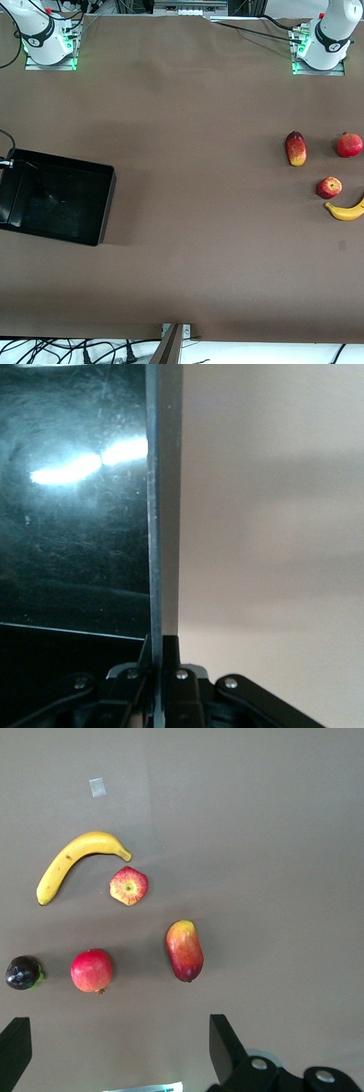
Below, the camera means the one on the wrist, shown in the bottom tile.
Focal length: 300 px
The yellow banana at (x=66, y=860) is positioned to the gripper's left.
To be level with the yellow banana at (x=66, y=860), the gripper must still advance 375 mm.
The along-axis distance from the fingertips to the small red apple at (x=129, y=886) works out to 364 mm.
